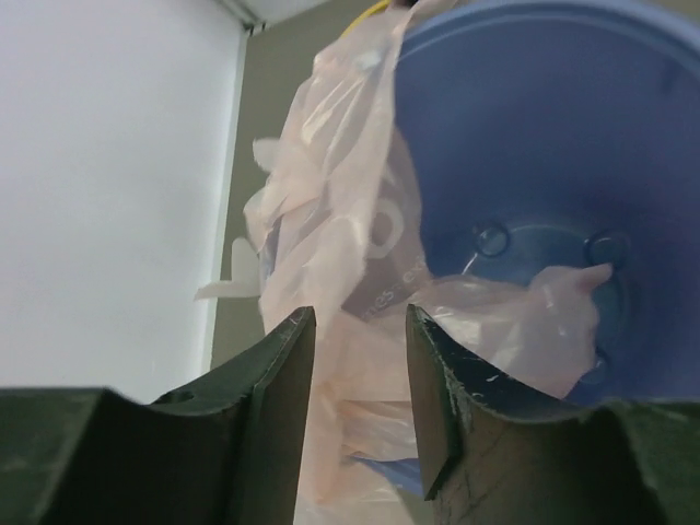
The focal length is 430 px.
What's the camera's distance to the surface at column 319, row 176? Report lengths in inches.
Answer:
~8.6 in
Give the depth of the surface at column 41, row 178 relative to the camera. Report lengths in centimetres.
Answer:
~50.4 cm
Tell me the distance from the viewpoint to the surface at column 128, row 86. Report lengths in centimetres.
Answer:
~60.9 cm
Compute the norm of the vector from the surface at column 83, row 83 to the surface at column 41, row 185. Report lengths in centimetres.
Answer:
~15.3 cm
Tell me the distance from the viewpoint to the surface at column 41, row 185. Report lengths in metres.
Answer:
~0.503 m
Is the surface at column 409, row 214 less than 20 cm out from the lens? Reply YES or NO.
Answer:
NO
